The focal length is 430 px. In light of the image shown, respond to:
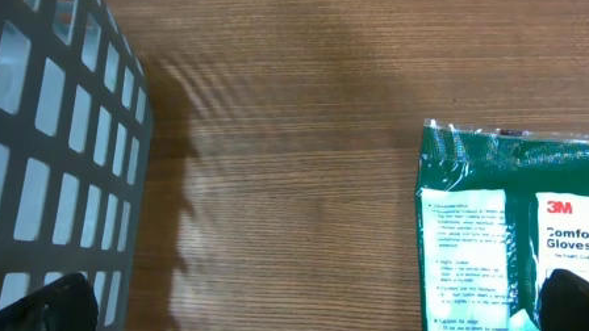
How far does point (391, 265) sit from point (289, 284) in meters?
0.07

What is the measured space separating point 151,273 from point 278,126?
0.13 m

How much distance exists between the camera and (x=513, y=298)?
24.9 centimetres

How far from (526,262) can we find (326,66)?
185 mm

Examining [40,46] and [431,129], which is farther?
[431,129]

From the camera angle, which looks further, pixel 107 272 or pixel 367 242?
pixel 367 242

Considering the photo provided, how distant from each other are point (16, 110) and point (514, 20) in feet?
1.05

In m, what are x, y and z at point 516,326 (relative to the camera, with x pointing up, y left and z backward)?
(-0.094, -0.129, -0.244)

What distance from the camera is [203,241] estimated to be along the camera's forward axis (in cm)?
28.4

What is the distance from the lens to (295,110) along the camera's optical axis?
30.2cm

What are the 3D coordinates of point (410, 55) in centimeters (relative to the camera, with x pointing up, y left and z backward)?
(8.1, -8.6, -30.6)

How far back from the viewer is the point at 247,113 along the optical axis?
11.96 inches

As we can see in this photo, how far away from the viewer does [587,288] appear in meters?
0.08

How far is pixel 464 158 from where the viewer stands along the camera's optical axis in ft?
0.91

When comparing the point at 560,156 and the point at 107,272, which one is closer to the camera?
the point at 107,272

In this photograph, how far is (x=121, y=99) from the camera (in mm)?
229

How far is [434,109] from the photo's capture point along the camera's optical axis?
0.29 m

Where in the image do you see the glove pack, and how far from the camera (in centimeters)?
(522, 255), 25.4 centimeters
